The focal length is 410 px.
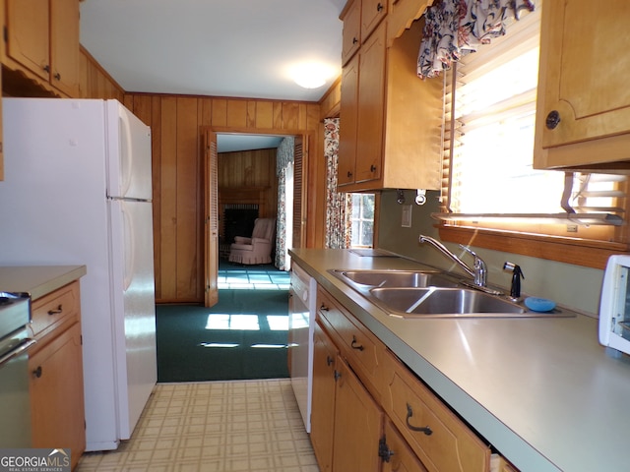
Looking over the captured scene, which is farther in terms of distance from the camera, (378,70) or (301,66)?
(301,66)

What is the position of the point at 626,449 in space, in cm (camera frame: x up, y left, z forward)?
(-27, -39, 51)

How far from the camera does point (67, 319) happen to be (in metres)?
1.70

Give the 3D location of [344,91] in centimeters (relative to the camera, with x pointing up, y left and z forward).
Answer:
(91, -18, 257)

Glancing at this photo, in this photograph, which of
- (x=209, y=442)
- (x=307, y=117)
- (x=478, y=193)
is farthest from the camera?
(x=307, y=117)

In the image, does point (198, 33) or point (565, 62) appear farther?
point (198, 33)

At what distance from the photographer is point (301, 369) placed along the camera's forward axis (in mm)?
2182

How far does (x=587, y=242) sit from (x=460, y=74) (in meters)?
1.05

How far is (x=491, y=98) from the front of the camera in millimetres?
1651

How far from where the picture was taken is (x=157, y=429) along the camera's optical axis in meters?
2.22

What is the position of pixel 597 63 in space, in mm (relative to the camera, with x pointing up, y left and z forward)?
(312, -510, 734)

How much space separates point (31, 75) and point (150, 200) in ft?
2.79

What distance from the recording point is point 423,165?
1982 mm

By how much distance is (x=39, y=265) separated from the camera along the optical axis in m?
1.83

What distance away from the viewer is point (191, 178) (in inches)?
187

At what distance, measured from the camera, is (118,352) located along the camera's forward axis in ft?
6.39

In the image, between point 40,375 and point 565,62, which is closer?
point 565,62

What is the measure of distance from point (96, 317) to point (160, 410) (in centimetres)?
83

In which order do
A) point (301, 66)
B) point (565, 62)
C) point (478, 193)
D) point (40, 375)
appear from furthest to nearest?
point (301, 66) → point (478, 193) → point (40, 375) → point (565, 62)

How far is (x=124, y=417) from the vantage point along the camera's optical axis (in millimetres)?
1996

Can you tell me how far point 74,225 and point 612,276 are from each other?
78.6 inches

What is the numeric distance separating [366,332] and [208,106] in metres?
4.21

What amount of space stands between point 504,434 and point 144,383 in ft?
7.27
